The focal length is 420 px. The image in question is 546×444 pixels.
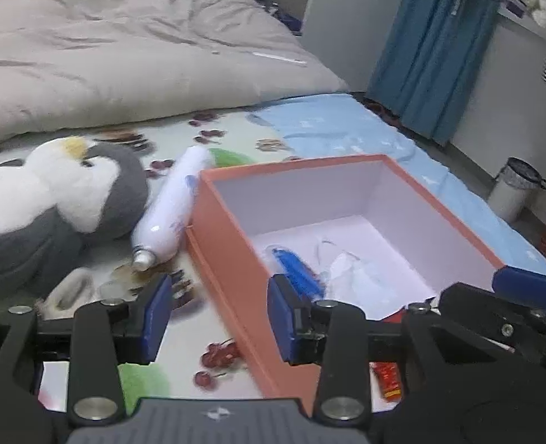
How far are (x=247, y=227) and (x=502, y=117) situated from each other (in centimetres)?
216.2

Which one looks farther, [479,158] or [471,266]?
[479,158]

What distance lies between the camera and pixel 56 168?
16.31 inches

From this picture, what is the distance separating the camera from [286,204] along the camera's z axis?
57.4 centimetres

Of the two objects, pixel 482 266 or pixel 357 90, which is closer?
pixel 482 266

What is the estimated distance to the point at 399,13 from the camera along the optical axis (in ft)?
7.32

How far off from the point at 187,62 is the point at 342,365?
0.77m

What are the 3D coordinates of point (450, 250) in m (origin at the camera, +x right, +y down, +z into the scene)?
(0.246, 0.043, 0.545)

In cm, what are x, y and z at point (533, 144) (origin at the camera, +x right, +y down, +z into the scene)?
(148.1, -39.1, 200.1)

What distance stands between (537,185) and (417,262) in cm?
179.3

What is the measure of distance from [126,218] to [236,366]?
0.20 m

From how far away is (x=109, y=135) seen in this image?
26.25 inches

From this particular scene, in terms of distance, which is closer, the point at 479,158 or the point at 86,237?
the point at 86,237

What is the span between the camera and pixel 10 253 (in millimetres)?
343

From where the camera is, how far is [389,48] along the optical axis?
2367 mm

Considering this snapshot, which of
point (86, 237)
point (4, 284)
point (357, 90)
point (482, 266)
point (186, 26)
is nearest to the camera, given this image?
point (4, 284)

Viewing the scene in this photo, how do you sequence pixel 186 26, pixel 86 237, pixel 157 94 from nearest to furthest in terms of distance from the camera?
pixel 86 237 < pixel 157 94 < pixel 186 26

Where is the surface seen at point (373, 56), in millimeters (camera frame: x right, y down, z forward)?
(647, -1005, 2404)

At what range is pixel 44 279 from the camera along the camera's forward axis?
389 mm

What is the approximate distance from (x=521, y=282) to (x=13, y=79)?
0.75 m

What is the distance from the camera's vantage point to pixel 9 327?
80 millimetres

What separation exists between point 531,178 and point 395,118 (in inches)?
38.19

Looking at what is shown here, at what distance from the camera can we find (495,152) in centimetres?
221.5
